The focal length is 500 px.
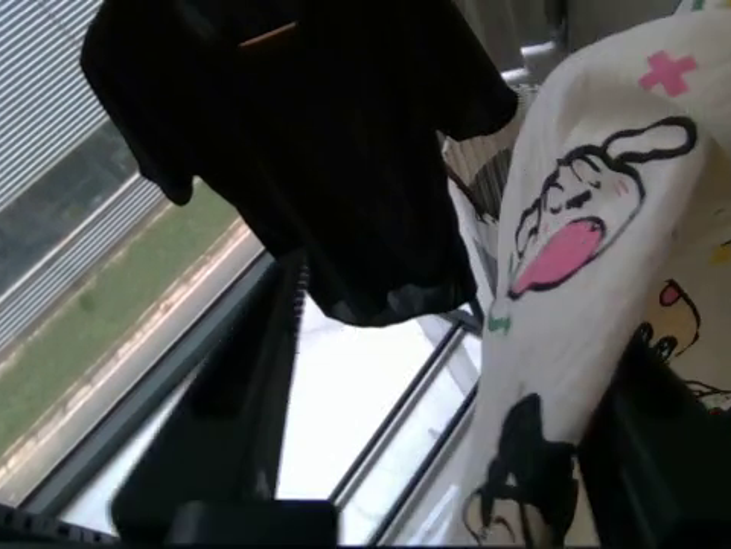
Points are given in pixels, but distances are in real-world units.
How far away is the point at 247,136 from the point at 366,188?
172 mm

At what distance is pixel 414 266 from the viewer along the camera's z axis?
80.2 centimetres

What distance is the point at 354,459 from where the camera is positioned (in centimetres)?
100.8

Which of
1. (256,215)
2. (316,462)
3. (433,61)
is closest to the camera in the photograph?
(433,61)

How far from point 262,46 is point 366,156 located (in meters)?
0.18

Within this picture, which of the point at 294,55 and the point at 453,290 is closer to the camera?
the point at 294,55

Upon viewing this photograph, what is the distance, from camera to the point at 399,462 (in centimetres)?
97.9

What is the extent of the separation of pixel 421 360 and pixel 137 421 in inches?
27.81

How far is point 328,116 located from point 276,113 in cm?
6.6

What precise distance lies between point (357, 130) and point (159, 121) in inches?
10.03

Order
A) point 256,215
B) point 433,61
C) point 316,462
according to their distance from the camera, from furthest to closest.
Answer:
point 316,462
point 256,215
point 433,61

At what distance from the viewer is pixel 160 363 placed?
1262mm

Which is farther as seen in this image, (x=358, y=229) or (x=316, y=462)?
(x=316, y=462)

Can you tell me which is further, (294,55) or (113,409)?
(113,409)

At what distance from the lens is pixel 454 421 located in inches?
39.08

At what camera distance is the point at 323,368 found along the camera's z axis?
1146mm

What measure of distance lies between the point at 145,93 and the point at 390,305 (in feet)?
1.64

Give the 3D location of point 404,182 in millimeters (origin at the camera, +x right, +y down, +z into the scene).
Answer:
(55, -128, 688)

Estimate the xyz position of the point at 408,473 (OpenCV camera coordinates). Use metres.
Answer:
(0.086, 0.387, 0.962)

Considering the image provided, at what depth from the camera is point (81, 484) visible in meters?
1.16

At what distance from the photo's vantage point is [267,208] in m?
0.73

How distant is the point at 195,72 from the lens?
23.59 inches

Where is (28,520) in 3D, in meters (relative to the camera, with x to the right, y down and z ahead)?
(-0.345, 0.253, 0.514)
